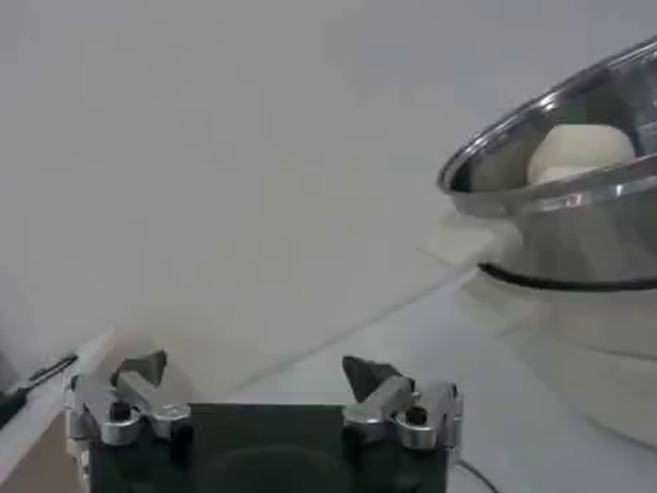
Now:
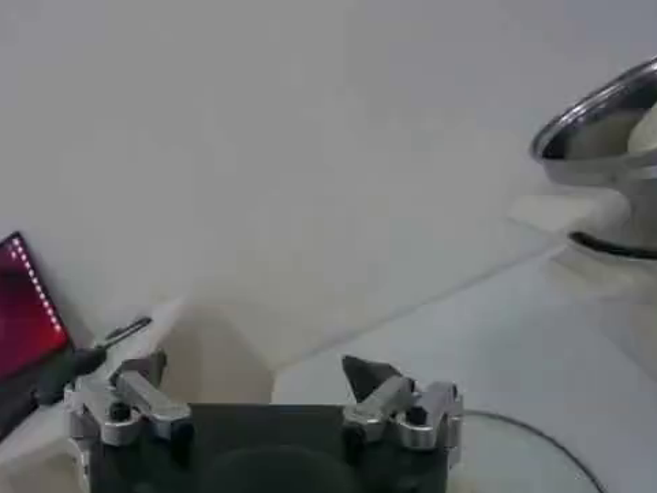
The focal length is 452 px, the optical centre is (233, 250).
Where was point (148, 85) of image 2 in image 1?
[70, 112]
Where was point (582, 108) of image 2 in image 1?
[484, 140]
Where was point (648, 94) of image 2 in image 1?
[539, 128]
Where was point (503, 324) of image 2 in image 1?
[428, 348]
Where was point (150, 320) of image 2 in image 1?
[77, 357]
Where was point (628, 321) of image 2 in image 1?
[534, 347]
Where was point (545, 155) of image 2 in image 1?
[452, 186]
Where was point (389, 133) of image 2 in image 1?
[315, 160]
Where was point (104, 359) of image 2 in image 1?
[23, 404]
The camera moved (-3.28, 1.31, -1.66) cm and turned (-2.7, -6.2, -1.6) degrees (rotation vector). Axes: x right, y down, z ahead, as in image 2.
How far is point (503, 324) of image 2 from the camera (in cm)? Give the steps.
Same point in image 1: (428, 348)
Lens distortion: small
Corrected for the turn = (428, 348) rotated by (2.7, 6.2, 1.6) degrees = (484, 337)
Shift in x = 484 − 503 = -19 px
Pixels from centre = 484 − 233 = 251 px
Depth = (focal length × move right − pixels from centre × move ahead) ÷ shift = (452 × (-3.28) − 251 × (-1.66)) ÷ (-19) = (-1482.56 − (-416.66)) ÷ (-19) = -1065.9 ÷ (-19) = 56.1 cm
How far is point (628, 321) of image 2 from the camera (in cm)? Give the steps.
Same point in image 1: (534, 347)
Lens distortion: small
Corrected for the turn = (534, 347) rotated by (2.7, 6.2, 1.6) degrees = (604, 342)
Shift in x = 604 − 628 = -24 px
Pixels from centre = 604 − 233 = 371 px
Depth = (focal length × move right − pixels from centre × move ahead) ÷ shift = (452 × (-3.28) − 371 × (-1.66)) ÷ (-24) = (-1482.56 − (-615.86)) ÷ (-24) = -866.7 ÷ (-24) = 36.1 cm
